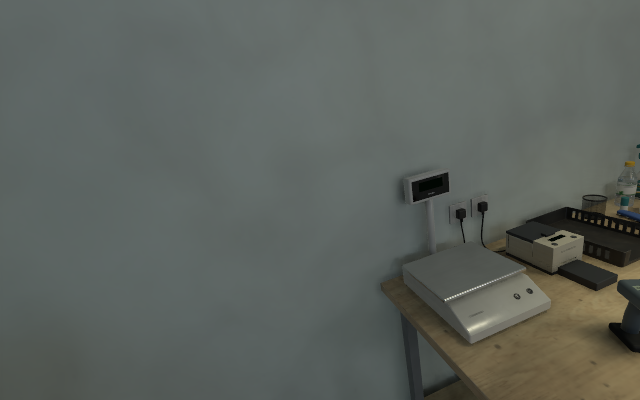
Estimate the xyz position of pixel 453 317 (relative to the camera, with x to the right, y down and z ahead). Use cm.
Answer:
(39.4, 34.7, 80.3)

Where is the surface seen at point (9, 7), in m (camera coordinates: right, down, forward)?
(-0.716, -0.444, 0.627)

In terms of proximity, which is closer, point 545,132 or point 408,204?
point 408,204

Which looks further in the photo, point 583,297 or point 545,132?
point 545,132

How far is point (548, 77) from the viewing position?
1109 millimetres

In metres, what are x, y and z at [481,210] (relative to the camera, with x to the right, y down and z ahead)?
(0.674, 0.044, 1.136)

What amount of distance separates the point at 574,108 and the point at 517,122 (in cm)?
31.8

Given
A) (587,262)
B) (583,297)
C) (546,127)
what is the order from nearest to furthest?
(583,297), (587,262), (546,127)

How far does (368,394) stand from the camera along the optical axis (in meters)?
1.250

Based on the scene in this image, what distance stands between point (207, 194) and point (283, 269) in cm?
37.0

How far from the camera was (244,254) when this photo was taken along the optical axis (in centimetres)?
92.6

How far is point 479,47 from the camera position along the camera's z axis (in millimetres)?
989

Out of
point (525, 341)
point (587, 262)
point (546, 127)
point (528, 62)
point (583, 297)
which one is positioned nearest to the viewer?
point (525, 341)

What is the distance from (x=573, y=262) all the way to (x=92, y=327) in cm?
162.2

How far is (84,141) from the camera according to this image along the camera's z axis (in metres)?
0.727

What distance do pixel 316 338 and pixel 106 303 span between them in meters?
0.732

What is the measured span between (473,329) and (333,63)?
89.0cm

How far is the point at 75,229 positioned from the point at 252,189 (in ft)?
1.640

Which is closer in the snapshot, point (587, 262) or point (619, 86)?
point (587, 262)

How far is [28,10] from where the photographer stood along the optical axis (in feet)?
2.091

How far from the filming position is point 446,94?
997 mm

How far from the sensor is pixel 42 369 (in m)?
0.832

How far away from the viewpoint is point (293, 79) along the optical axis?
837 mm
